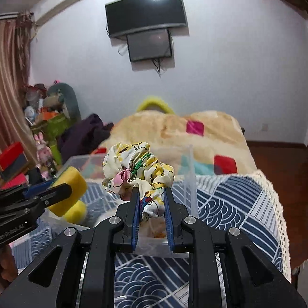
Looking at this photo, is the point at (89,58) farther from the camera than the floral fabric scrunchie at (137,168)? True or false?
true
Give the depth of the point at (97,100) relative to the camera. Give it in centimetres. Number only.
150.0
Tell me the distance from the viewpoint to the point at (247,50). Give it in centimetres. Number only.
93.3
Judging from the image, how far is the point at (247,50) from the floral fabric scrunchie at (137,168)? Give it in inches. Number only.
62.9
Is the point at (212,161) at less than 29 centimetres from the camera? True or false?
false
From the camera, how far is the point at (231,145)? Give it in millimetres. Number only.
576
